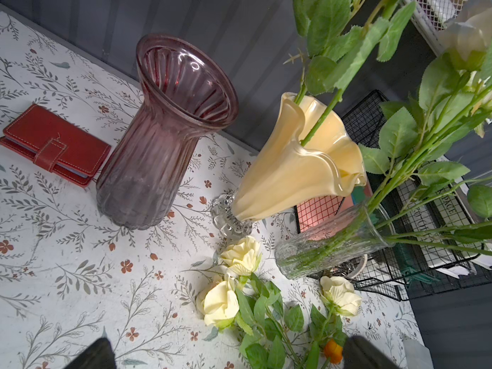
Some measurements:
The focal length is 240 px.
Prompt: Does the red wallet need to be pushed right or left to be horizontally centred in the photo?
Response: Right.

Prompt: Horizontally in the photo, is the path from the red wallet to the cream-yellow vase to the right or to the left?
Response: Right.

